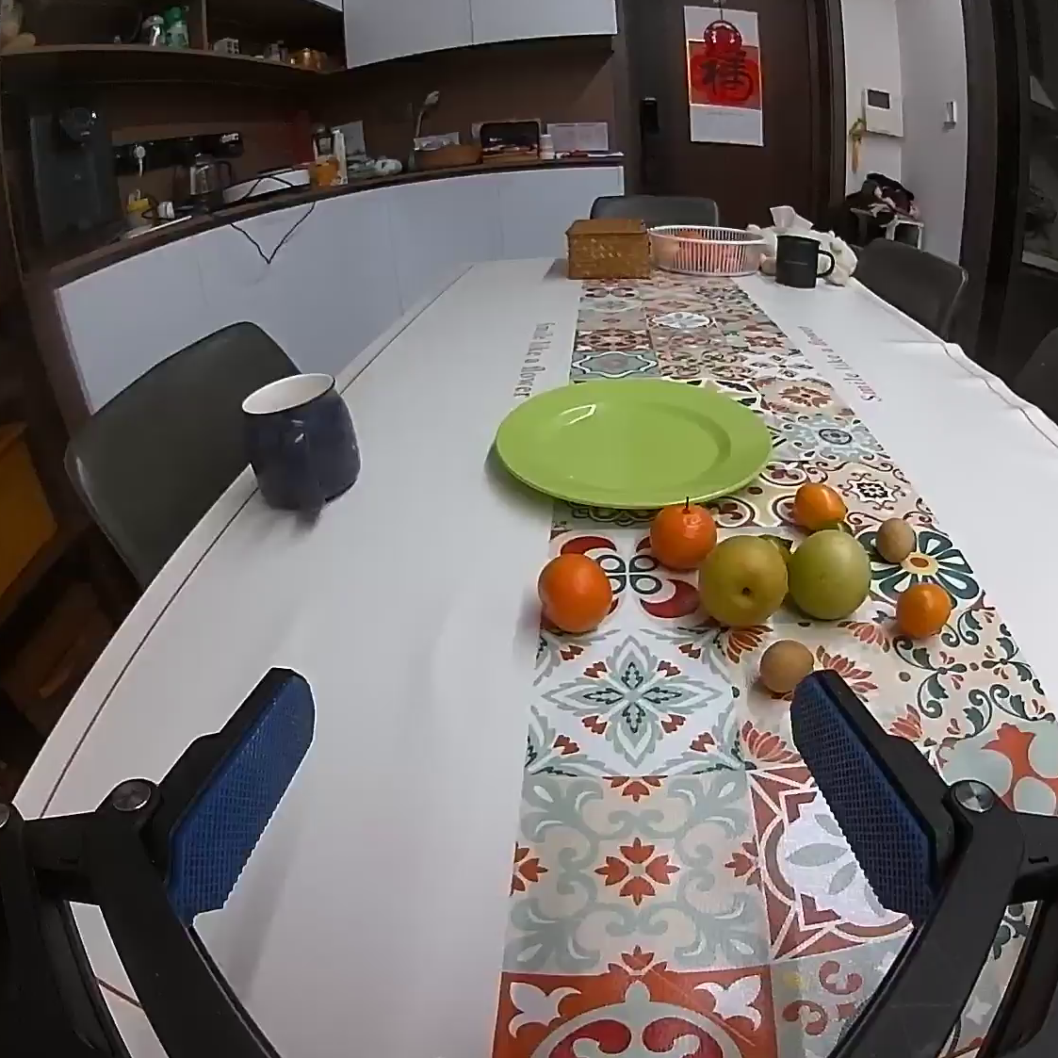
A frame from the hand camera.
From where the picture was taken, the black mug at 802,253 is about 97.7 cm away.
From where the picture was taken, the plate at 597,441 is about 48.8 cm away.
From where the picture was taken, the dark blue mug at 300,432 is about 39.5 cm away.
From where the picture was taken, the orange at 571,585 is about 29.6 cm away.
